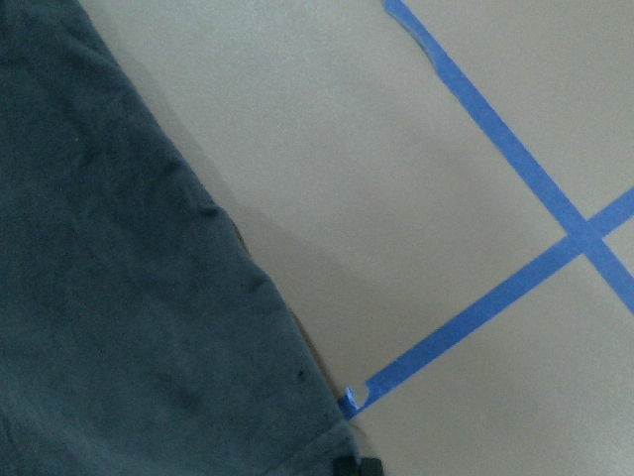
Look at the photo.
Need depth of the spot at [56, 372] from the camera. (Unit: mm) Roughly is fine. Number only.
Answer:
221
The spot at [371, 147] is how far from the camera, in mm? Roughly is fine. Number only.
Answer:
222
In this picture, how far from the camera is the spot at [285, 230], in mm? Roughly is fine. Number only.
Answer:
224
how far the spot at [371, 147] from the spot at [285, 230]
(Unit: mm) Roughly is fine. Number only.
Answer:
58
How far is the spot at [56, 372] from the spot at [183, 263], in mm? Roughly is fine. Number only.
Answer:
81
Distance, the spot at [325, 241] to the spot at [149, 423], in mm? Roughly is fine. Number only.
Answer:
117
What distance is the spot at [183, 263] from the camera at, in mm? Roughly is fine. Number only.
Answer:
221
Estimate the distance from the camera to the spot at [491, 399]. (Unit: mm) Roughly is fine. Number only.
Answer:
205
